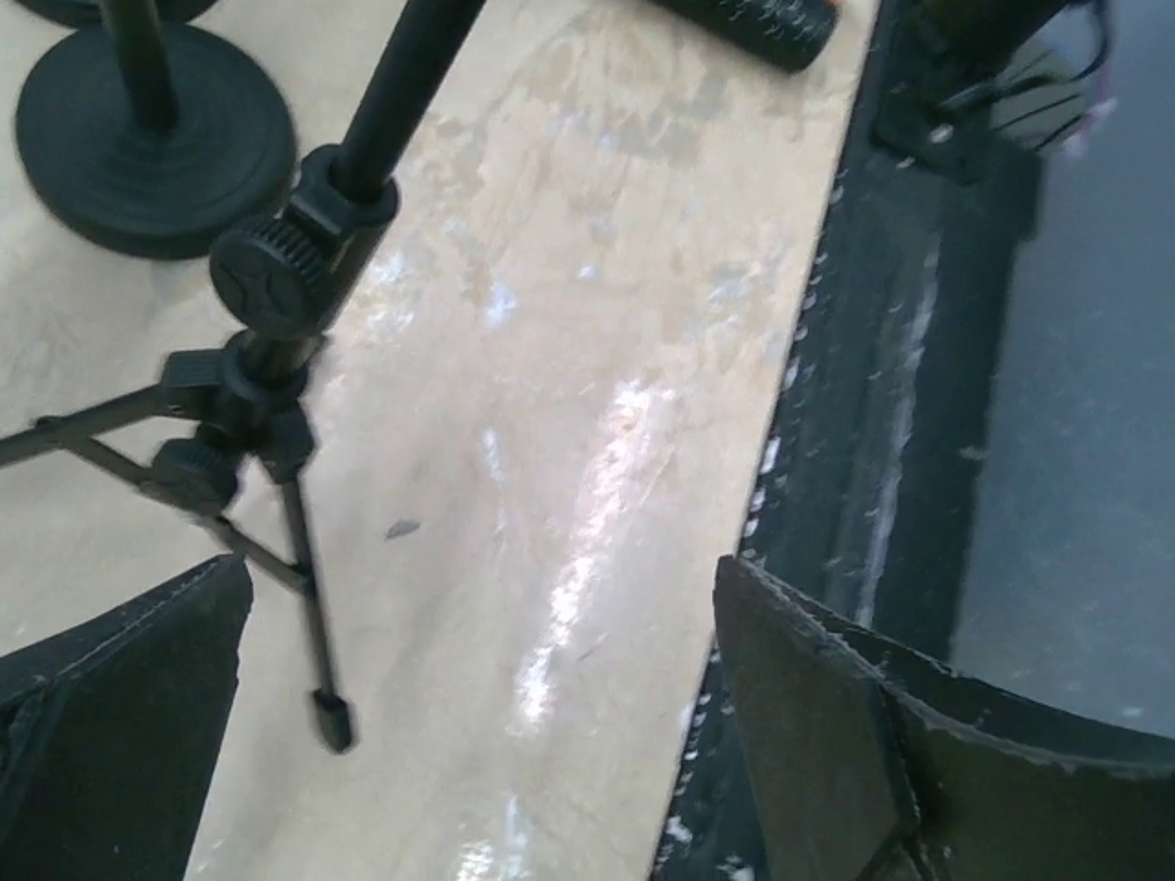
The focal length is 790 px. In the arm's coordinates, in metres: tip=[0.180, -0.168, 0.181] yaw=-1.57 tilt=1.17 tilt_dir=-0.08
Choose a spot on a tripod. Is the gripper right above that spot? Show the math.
Tripod: pixel (287, 261)
Going straight down, the gripper lands at: (415, 645)
Offset right in the picture: about -0.038 m
Offset up in the picture: about 0.048 m
Picture right, in the arm's axes = (cos(yaw), sin(yaw)) = (cos(-1.57), sin(-1.57)) = (0.001, -1.000)
Picture up, in the arm's axes = (-sin(yaw), cos(yaw)) = (1.000, 0.001)
Move = offset right * picture right + offset up * picture up = -0.038 * (0.001, -1.000) + 0.048 * (1.000, 0.001) = (0.048, 0.038) m
New position = tip + move = (0.180, -0.168) + (0.048, 0.038) = (0.228, -0.130) m
Length of the move = sqrt(0.048^2 + 0.038^2) = 0.061 m
Lined up (within 0.02 m)? 0.061 >= 0.02, so no
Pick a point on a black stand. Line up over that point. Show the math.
Black stand: pixel (153, 114)
Going straight down, the gripper lands at: (415, 645)
Offset right in the picture: about -0.116 m
Offset up in the picture: about 0.199 m
Picture right, in the arm's axes = (cos(yaw), sin(yaw)) = (cos(-1.57), sin(-1.57)) = (0.001, -1.000)
Picture up, in the arm's axes = (-sin(yaw), cos(yaw)) = (1.000, 0.001)
Move = offset right * picture right + offset up * picture up = -0.116 * (0.001, -1.000) + 0.199 * (1.000, 0.001) = (0.199, 0.116) m
New position = tip + move = (0.180, -0.168) + (0.199, 0.116) = (0.379, -0.052) m
Length of the move = sqrt(0.199^2 + 0.116^2) = 0.230 m
Lined up before the move (within 0.02 m)? 0.230 >= 0.02, so no
